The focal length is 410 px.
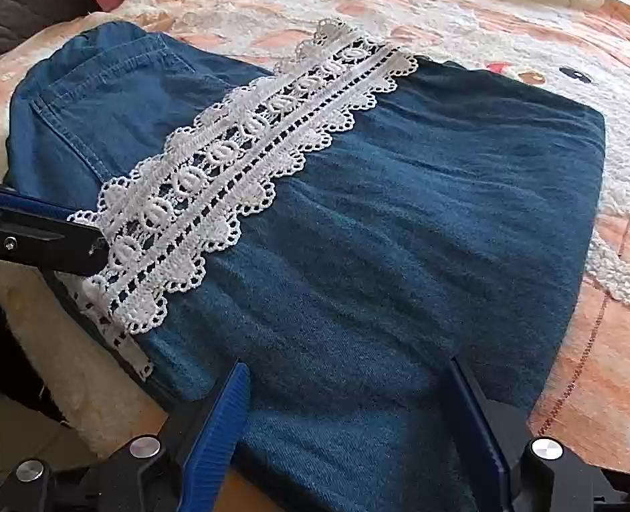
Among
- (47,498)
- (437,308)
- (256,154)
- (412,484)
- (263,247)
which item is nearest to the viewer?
(47,498)

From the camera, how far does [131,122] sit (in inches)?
8.15

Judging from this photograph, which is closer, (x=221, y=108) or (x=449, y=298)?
(x=449, y=298)

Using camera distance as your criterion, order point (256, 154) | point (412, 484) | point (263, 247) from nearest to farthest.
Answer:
point (412, 484) < point (263, 247) < point (256, 154)

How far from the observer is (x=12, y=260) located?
0.111 meters

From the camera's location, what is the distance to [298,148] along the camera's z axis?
16.7cm

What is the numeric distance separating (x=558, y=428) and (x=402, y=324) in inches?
2.32

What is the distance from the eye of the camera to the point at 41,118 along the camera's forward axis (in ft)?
0.620

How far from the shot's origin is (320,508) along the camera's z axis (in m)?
0.091

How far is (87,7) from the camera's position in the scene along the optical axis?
0.510 metres

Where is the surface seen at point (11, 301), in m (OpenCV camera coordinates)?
(-0.177, 0.024, 0.189)

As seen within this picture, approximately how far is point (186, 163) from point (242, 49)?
0.701ft

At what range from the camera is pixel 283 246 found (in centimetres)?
13.9

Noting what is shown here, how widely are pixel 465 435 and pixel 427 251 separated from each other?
0.205 feet

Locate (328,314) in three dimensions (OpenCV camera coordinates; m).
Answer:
(0.004, 0.018, 0.124)

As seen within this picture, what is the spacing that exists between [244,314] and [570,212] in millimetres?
128

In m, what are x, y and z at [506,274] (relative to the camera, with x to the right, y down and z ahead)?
(0.062, 0.006, 0.123)

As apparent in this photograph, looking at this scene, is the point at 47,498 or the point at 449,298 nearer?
the point at 47,498

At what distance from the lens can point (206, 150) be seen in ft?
0.548

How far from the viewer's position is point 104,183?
0.178 metres

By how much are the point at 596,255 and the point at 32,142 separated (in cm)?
28.0

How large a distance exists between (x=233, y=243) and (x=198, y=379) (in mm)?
48
